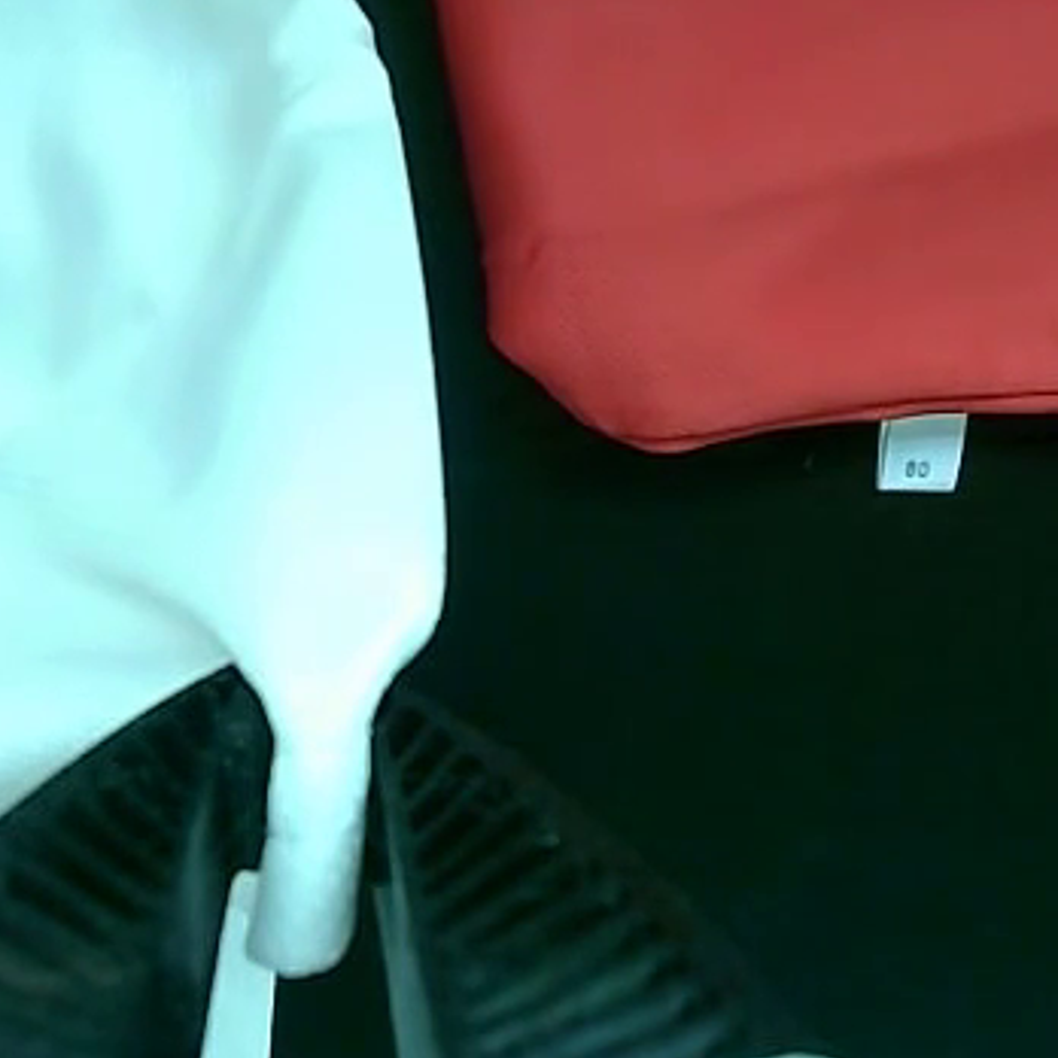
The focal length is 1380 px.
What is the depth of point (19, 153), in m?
0.199
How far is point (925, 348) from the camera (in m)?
0.223
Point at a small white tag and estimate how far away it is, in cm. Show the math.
Location: (922, 451)
Edges: (880, 452), (962, 452)
Span in the image = 962 - 880 = 82 px
Physical span ≈ 1.5 cm
Distance from the camera = focal length · physical span / span in the image = 1380 · 1.5 / 82 = 25.2 cm
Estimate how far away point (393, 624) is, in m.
0.141
